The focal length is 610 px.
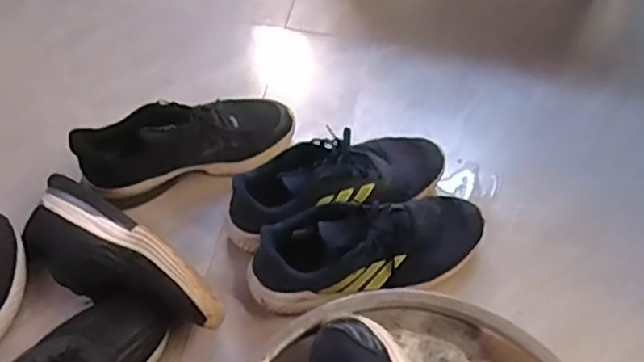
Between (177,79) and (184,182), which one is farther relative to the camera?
(177,79)

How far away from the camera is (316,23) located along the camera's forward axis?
103.9 cm

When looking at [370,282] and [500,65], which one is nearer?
[370,282]

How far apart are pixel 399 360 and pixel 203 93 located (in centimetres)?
56.7

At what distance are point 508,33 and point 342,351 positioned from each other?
2.357 ft

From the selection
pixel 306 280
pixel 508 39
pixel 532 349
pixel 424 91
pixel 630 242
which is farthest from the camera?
pixel 508 39

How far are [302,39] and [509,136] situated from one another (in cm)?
37.2

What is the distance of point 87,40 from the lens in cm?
101.6

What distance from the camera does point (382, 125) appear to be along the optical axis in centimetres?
92.0

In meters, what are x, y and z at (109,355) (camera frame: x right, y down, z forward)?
(-0.230, 0.189, 0.660)

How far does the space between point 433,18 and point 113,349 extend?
74.1 centimetres

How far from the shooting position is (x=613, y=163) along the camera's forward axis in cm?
86.5

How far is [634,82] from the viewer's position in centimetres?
104.0

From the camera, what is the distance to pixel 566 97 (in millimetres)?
942

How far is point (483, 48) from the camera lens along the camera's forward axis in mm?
1021

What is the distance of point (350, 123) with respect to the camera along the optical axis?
0.922 metres

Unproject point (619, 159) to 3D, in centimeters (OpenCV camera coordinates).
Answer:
(42.3, -3.0, 86.7)

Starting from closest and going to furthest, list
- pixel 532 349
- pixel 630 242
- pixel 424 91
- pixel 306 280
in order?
pixel 532 349 → pixel 306 280 → pixel 630 242 → pixel 424 91

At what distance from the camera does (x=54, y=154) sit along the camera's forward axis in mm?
951

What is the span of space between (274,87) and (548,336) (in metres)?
0.529

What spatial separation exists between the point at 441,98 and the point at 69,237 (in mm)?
564

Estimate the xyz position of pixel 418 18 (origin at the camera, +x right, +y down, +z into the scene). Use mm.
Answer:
(167, -282, 1056)
